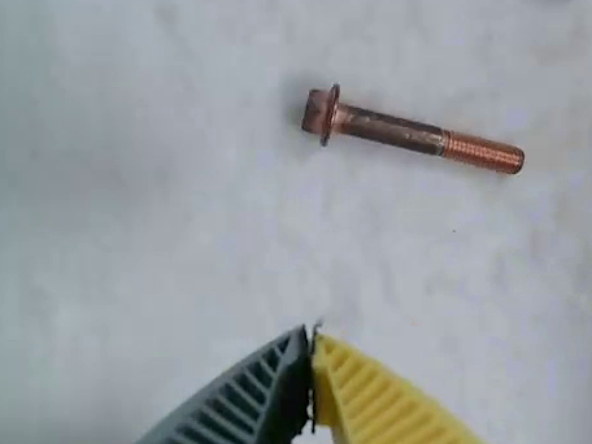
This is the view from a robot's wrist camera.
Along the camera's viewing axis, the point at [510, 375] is 21.0cm out.
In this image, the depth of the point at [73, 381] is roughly 21.5cm.
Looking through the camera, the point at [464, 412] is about 21.1cm away.
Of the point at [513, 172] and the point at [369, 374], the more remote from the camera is the point at [513, 172].
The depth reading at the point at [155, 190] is 20.9cm.
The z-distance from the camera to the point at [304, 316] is 21.0cm.
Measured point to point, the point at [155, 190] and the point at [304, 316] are 6.9cm apart.
